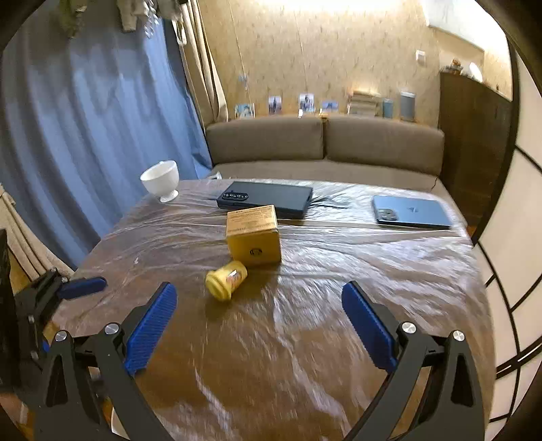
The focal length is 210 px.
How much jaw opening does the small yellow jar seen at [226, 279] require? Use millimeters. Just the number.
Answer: 29
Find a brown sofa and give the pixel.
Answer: [325, 145]
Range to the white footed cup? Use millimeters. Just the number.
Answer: 362
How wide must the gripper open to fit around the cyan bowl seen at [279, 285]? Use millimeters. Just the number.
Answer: No cyan bowl in this image
